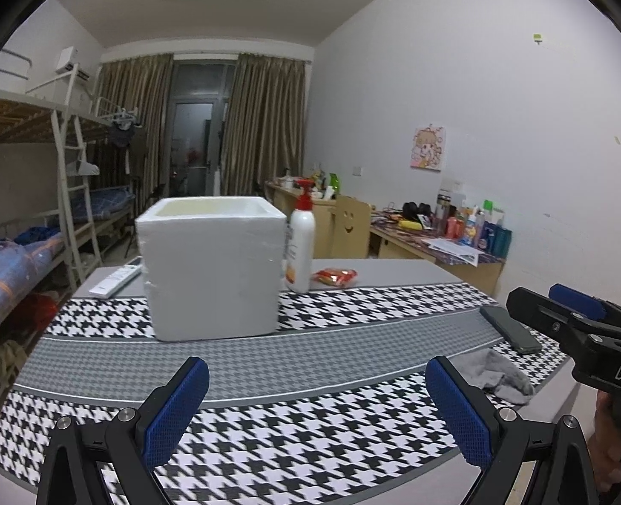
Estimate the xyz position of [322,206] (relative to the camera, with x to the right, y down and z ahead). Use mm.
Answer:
(90, -350, 1955)

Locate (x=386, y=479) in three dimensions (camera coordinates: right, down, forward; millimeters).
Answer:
(63, 186, 150)

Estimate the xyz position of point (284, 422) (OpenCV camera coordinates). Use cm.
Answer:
(-2.5, 15.8, 20.8)

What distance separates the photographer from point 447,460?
0.529 feet

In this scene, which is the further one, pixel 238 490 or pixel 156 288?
pixel 156 288

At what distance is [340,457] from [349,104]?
295.8 centimetres

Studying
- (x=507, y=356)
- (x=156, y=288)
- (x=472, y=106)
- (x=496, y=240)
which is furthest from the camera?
(x=472, y=106)

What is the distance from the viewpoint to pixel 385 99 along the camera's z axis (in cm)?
192.7

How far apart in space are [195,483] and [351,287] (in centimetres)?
44.2

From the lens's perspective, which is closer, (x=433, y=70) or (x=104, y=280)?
(x=104, y=280)

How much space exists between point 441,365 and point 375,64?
2731 mm

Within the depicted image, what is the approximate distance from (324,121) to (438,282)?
3.059 meters

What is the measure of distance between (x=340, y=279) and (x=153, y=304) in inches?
13.44

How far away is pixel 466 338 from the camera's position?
0.371 meters

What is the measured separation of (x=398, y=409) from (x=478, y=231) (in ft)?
3.954

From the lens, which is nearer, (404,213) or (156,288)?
(156,288)

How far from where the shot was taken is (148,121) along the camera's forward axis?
2852 mm

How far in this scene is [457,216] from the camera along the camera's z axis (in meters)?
1.267

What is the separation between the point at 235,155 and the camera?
3.505 metres

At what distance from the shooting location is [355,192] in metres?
2.468

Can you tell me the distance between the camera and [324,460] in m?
0.170

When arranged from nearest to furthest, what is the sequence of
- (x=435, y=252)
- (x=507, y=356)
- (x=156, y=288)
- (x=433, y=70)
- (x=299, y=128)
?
1. (x=156, y=288)
2. (x=507, y=356)
3. (x=435, y=252)
4. (x=433, y=70)
5. (x=299, y=128)

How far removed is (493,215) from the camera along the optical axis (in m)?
1.107
